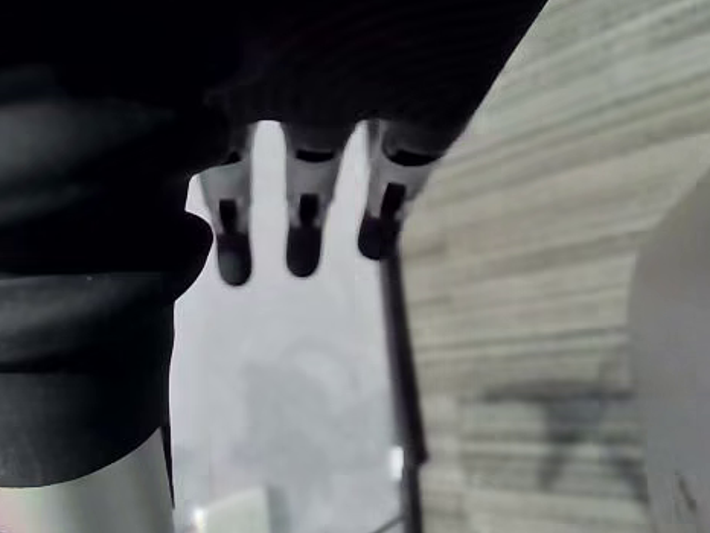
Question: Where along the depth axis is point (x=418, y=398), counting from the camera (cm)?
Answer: 67.6 cm

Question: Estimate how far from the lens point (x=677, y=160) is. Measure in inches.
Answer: 21.4 in

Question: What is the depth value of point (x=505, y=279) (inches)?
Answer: 24.6 in

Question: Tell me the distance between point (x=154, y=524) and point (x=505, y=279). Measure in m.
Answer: 0.597 m

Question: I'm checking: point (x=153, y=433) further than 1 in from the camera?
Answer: Yes

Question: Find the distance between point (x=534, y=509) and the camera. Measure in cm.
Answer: 57.9 cm

